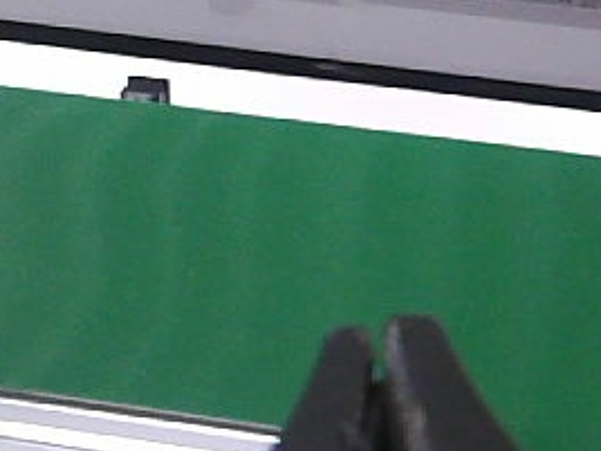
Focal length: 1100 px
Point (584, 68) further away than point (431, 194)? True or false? True.
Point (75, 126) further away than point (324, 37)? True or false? False.
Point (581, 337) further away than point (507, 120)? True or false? False.
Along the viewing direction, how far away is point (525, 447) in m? 0.264
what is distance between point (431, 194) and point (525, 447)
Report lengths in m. 0.109
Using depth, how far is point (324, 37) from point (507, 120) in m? 0.107
